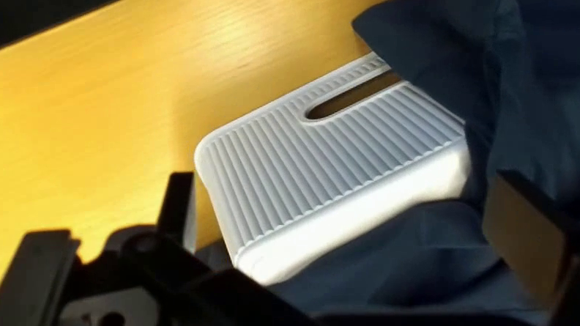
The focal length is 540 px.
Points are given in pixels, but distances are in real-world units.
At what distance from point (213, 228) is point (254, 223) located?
158 mm

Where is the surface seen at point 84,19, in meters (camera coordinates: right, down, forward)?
(-0.157, -0.110, 0.395)

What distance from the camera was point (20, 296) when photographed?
0.092 metres

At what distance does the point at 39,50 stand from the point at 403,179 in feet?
0.942

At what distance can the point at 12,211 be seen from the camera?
0.435m

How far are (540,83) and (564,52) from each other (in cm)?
3.7

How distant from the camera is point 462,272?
0.322m

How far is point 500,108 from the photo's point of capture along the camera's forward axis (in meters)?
0.296

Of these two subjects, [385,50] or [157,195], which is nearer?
[385,50]

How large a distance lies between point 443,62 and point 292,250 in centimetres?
15.7

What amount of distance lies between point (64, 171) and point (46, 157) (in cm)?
1.8

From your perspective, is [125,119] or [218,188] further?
[125,119]

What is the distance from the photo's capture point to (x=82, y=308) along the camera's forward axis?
0.098m

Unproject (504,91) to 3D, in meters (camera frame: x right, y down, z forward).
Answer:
(0.113, -0.039, 0.294)

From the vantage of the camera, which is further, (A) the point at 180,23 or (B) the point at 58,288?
(A) the point at 180,23

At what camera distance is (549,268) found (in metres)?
0.128

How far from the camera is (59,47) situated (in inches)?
15.67

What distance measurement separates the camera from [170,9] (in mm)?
404

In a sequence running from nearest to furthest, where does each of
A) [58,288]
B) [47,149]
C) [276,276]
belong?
[58,288] → [276,276] → [47,149]

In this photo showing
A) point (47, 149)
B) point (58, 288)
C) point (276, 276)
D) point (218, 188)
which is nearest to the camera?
point (58, 288)

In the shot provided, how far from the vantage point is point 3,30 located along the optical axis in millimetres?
1133

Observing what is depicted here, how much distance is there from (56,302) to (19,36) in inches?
48.62

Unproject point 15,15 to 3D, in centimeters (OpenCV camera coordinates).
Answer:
(-60.6, -32.5, 113.0)
